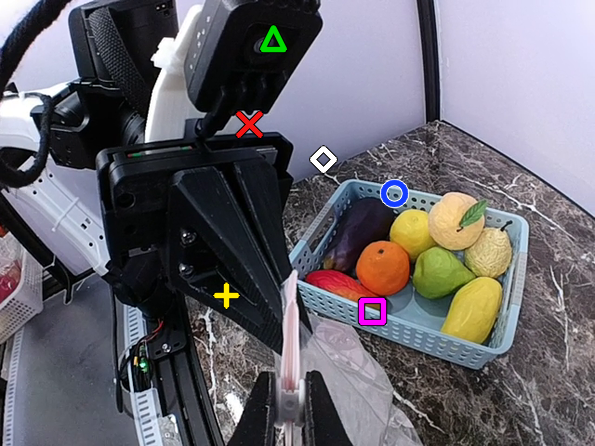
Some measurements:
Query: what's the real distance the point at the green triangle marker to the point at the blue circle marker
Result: 41.8 centimeters.
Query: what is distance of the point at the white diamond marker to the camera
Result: 72.5 centimeters.
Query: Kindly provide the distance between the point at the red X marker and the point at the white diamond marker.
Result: 20.3 centimeters.
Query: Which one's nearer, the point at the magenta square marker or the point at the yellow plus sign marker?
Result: The point at the yellow plus sign marker.
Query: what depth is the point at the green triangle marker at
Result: 9.0 centimeters.
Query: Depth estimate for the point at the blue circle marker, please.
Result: 47.2 centimeters.
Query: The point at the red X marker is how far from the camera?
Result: 60.4 centimeters.
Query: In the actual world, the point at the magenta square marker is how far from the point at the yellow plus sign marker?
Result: 24.4 centimeters.
